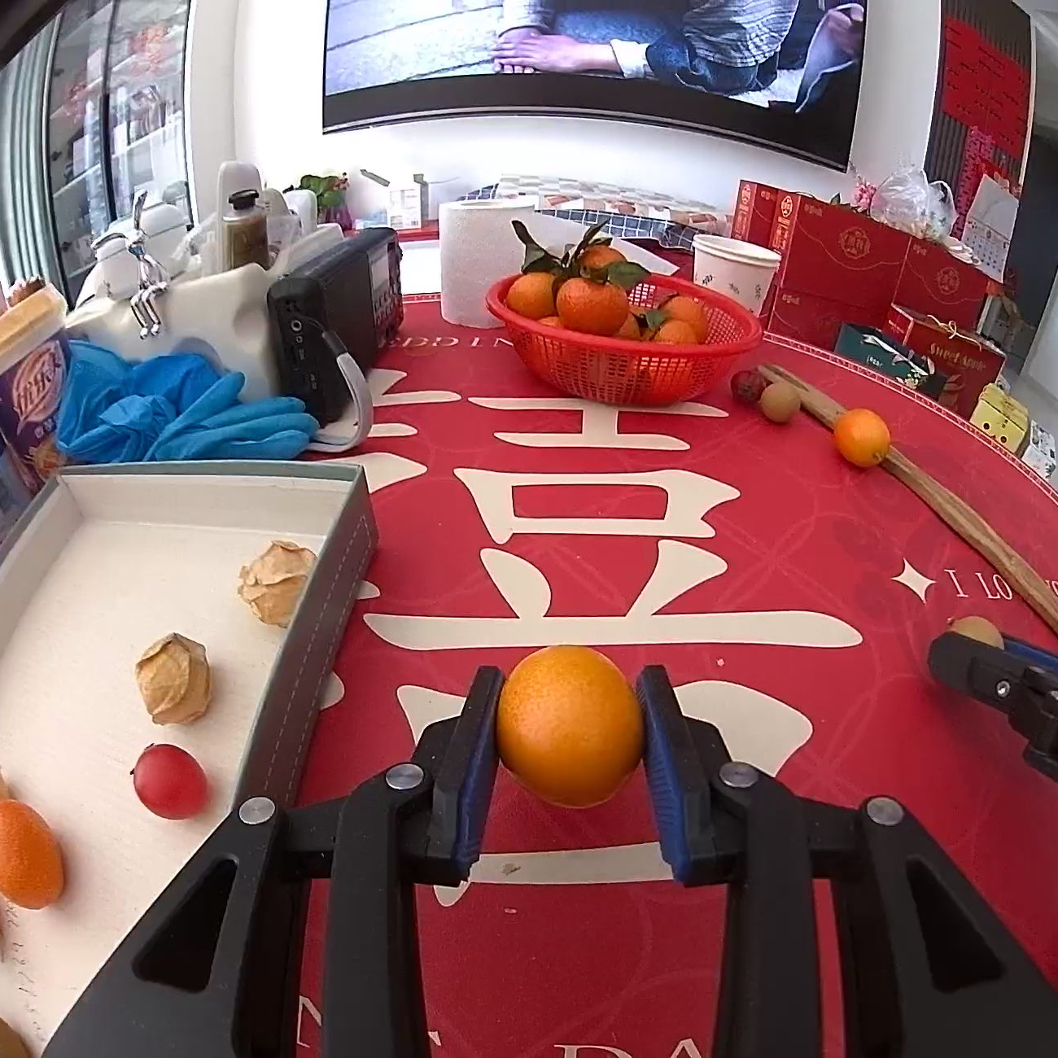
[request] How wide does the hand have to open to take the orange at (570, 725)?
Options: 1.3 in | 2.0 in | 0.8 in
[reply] 1.3 in
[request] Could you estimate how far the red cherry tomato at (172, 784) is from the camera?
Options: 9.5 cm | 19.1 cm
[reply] 9.5 cm
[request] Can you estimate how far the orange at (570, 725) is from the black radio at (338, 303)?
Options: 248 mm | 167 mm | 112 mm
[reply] 248 mm
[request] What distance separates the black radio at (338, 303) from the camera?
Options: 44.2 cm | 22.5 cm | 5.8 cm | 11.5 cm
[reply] 22.5 cm
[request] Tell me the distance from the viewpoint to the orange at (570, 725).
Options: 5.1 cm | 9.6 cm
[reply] 9.6 cm
